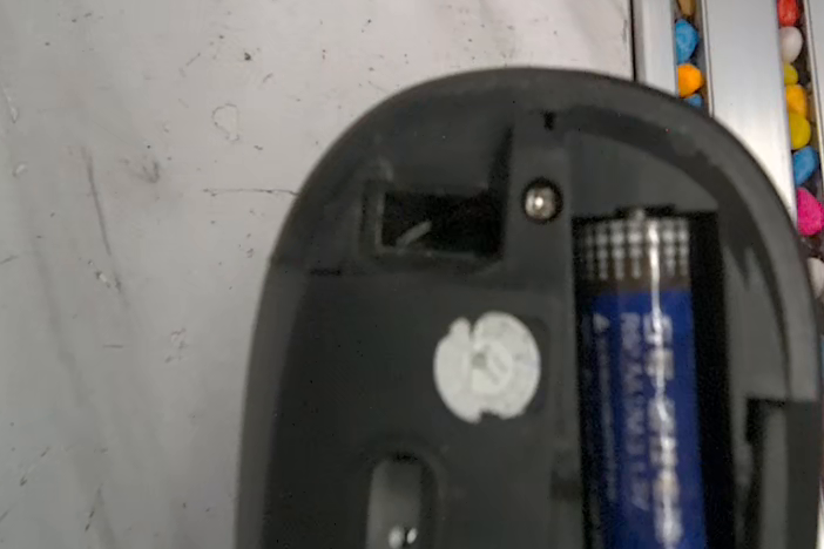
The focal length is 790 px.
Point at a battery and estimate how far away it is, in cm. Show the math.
Pixel: (634, 252)
Endpoints: (583, 443), (701, 439)
Size in the image = sqrt((701 - 583)^2 + (443 - 439)^2) = 118 px
Real size: about 1.2 cm
Depth = focal length * real size / size in the image = 790 * 1.2 / 118 = 8.0 cm
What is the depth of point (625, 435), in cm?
7.8
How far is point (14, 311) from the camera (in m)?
0.196
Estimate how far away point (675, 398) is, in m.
0.079
